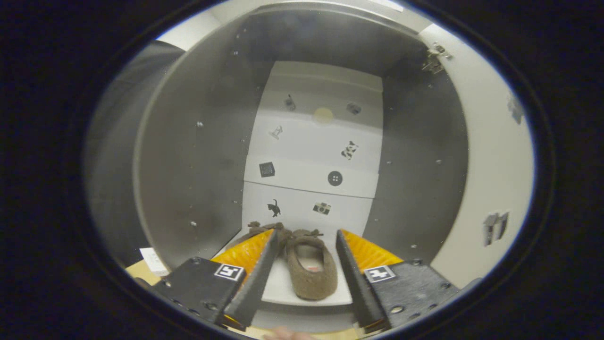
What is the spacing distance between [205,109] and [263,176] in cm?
23.5

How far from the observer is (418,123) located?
21.3cm

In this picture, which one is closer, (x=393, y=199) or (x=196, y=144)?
(x=196, y=144)

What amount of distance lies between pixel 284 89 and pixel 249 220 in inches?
16.46

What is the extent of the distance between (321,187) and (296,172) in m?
0.073

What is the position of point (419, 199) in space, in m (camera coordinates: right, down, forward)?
(0.188, 0.054, 0.198)

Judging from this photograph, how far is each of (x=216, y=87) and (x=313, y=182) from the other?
313 millimetres

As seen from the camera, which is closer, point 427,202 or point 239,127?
point 427,202

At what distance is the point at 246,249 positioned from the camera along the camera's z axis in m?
0.100

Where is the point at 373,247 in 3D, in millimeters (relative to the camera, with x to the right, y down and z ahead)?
(55, 72, 101)

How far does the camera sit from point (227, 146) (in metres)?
0.260

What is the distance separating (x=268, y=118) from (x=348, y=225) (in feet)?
1.255

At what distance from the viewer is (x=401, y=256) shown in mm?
186

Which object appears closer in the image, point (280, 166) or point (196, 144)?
point (196, 144)

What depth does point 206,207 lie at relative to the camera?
208 mm

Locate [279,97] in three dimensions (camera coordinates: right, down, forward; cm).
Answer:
(-7.5, -23.3, 36.4)

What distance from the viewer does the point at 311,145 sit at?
367 millimetres

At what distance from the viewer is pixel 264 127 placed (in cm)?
36.5

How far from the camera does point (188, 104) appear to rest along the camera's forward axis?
130 millimetres

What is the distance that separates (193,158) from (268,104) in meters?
0.275

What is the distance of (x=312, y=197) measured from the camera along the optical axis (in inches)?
14.49
